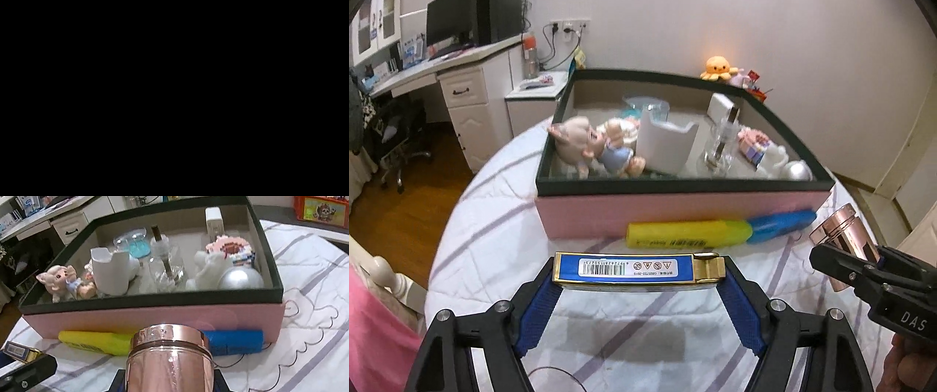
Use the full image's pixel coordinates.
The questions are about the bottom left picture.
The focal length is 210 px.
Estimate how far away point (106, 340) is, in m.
0.193
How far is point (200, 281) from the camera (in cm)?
17.9
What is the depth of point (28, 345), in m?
0.248
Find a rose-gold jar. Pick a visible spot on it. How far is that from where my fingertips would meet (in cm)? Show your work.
Where the fingertips would meet: at (169, 380), depth ≈ 12.9 cm
Rose-gold jar: at (170, 382), depth ≈ 8.7 cm
Ahead = object depth - fingertip depth = 8.7 - 12.9 = -4.2 cm
Right of the fingertips ≈ 0.0 cm
Down from the fingertips ≈ -1.1 cm
Total distance = √(ahead² + right² + down²) = √((-4.2)² + 0.0² + (-1.1)²) = 4.3 cm
